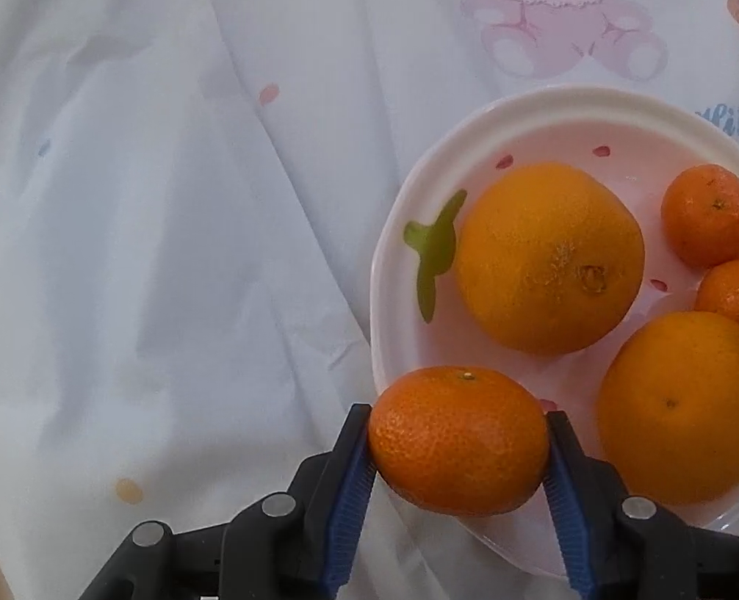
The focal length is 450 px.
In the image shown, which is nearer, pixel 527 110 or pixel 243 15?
pixel 527 110

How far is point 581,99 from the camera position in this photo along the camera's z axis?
164mm

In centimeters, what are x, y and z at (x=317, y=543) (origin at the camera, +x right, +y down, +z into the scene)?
(-1.1, 4.2, 7.2)

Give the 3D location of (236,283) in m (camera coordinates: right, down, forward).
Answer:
(-0.050, -0.006, 0.163)

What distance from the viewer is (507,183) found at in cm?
13.0

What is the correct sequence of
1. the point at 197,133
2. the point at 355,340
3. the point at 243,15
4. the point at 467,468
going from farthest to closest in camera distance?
the point at 243,15 > the point at 197,133 > the point at 355,340 > the point at 467,468

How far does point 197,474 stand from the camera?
5.57 inches

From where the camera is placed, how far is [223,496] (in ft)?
0.461

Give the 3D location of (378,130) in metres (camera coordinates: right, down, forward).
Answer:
(0.002, -0.071, 0.180)

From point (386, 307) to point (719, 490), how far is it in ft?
0.412

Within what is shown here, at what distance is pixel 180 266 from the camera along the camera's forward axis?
0.531 ft

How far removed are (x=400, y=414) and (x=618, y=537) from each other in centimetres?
5.3

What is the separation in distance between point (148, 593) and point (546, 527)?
0.122 meters

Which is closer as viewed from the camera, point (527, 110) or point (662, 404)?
point (662, 404)

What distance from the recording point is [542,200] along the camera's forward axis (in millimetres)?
121

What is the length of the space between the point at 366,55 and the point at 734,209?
174 millimetres

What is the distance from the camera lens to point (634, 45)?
0.183 m

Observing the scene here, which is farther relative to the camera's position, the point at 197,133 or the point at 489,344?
the point at 197,133

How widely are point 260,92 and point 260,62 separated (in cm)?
1.9

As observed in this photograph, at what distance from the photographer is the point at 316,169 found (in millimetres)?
178

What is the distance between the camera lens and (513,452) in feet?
0.297

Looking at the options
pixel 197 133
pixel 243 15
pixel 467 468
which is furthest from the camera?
pixel 243 15

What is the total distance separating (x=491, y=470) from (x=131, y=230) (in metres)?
0.161
